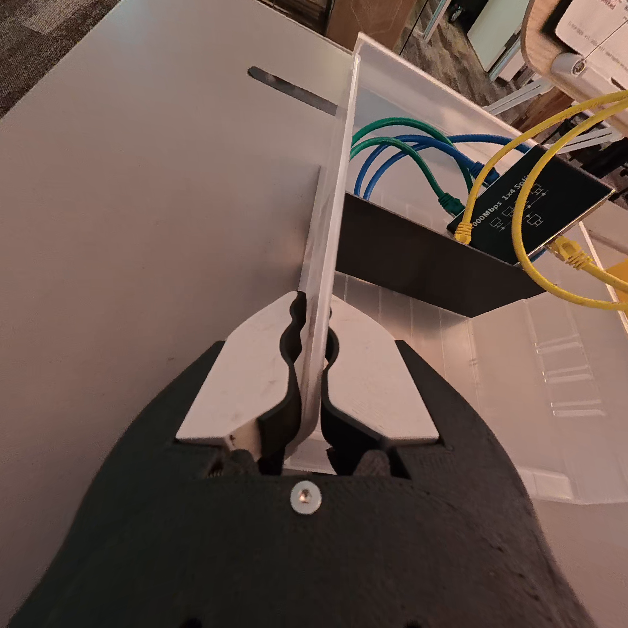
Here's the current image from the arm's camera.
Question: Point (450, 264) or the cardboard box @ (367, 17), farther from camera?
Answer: the cardboard box @ (367, 17)

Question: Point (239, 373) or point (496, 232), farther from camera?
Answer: point (496, 232)

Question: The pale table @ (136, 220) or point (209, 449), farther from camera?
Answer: the pale table @ (136, 220)

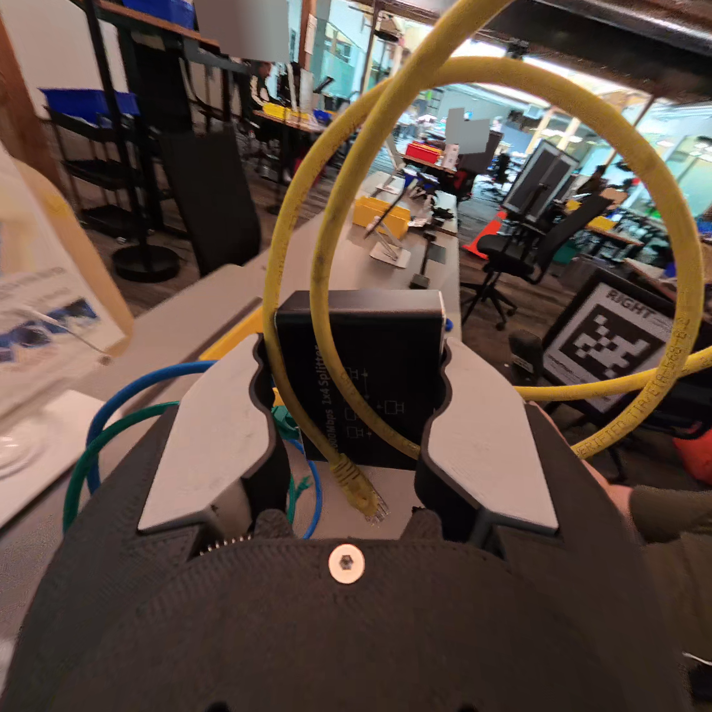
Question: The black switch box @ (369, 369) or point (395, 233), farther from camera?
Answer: point (395, 233)

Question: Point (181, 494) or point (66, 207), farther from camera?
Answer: point (66, 207)

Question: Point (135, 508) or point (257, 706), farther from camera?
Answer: point (135, 508)

